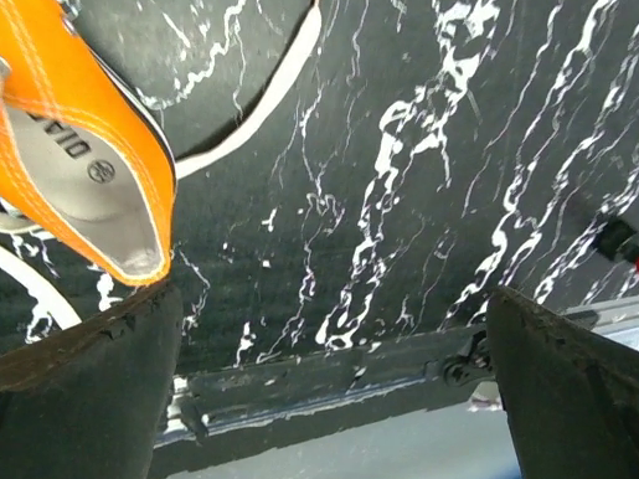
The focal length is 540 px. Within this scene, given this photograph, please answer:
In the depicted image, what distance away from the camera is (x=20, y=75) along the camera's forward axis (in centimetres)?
17.0

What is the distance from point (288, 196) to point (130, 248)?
12.3 centimetres

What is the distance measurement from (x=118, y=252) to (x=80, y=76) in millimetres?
71

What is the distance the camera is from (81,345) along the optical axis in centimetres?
9.7

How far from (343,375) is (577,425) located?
397 millimetres

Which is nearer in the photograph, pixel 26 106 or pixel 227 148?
pixel 26 106

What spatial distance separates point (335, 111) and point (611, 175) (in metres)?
0.300

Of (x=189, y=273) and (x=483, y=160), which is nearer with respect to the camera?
(x=189, y=273)

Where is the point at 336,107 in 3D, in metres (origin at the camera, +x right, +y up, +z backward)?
(0.010, 0.075, -0.302)

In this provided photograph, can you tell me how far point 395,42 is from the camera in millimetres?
293

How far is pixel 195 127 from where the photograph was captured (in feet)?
0.899

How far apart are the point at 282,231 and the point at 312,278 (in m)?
0.053

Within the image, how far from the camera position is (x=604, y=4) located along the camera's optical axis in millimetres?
340

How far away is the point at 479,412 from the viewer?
2.164ft

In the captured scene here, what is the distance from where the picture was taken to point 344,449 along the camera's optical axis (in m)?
0.562

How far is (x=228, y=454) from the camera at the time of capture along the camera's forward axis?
1.551ft

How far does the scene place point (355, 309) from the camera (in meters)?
0.423

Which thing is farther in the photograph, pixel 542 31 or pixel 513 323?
pixel 542 31

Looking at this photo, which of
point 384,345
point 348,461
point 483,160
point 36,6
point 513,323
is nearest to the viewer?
point 513,323

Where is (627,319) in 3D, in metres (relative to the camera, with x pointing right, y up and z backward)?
(0.407, -0.106, -0.692)

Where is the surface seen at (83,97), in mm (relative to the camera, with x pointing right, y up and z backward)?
(-80, 48, -183)

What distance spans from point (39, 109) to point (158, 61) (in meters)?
0.081

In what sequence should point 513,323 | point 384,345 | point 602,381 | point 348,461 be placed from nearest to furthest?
point 602,381
point 513,323
point 384,345
point 348,461
